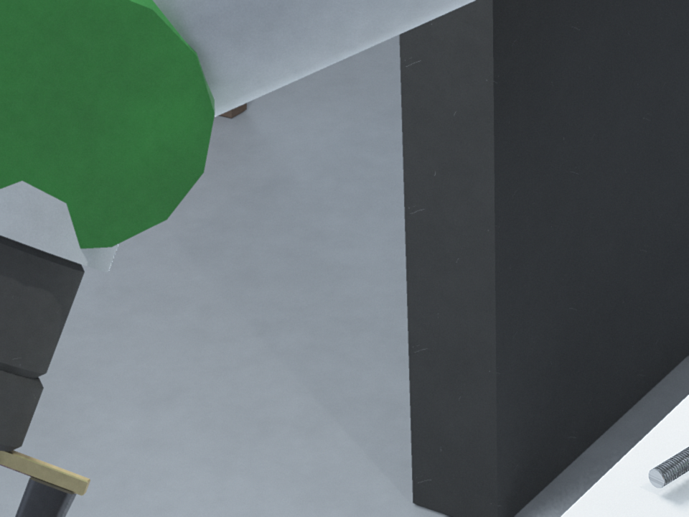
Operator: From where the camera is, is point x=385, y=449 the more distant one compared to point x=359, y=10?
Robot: Yes
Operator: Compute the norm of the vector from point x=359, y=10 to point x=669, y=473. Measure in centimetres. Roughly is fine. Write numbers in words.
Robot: Fifty-five centimetres
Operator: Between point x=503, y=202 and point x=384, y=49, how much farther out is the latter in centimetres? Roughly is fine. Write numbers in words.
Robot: One hundred forty-nine centimetres
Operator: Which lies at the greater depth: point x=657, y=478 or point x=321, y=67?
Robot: Point x=657, y=478
